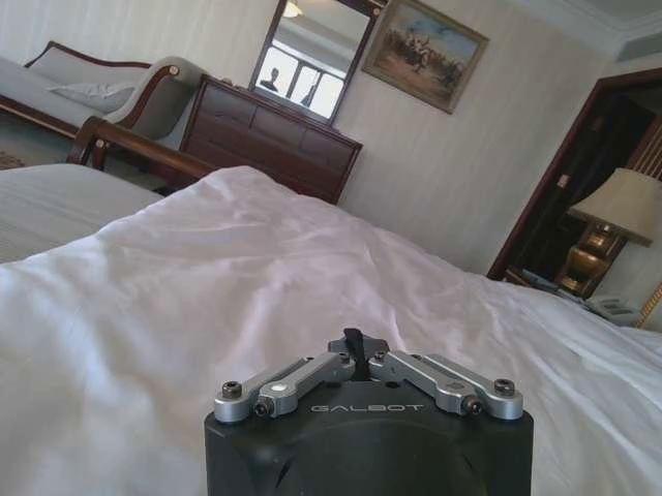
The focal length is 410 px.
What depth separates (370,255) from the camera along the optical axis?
3.212 ft

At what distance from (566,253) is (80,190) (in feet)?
10.68

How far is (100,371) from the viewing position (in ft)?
0.97

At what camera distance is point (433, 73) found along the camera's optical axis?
3086 millimetres

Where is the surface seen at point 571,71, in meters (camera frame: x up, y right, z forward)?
(1.419, 1.849, 3.131)

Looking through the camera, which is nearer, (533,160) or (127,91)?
(127,91)

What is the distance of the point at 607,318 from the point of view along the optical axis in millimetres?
1869

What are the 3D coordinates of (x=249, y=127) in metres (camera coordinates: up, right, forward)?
(0.843, -0.549, 2.700)

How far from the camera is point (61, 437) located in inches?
9.39

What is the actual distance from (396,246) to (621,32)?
124.27 inches

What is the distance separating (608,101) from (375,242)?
293.1cm

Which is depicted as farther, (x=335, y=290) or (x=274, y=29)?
(x=274, y=29)

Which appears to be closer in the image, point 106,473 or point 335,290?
point 106,473

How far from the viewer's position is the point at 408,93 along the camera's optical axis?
10.222 ft

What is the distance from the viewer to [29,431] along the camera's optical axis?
230mm

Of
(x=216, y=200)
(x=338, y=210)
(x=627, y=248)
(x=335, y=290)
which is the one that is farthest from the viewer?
(x=627, y=248)

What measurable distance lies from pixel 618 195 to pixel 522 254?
1347 mm

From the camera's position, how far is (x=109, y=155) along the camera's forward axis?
2.81 metres

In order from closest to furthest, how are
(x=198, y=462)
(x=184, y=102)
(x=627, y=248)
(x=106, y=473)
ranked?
(x=106, y=473) → (x=198, y=462) → (x=627, y=248) → (x=184, y=102)

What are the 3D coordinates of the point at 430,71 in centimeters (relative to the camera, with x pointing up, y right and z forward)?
(139.0, 74.4, 308.0)

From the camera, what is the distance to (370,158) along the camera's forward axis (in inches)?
128.33

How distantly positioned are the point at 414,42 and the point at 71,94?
2.33 metres

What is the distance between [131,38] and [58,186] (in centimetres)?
246.6
